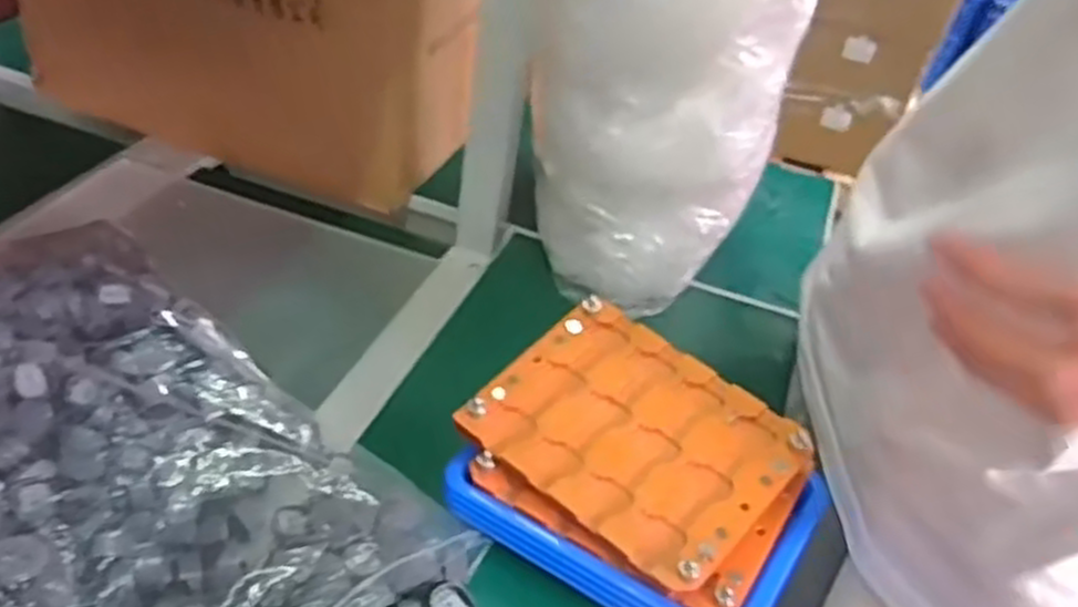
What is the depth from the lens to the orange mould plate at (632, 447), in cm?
56.7
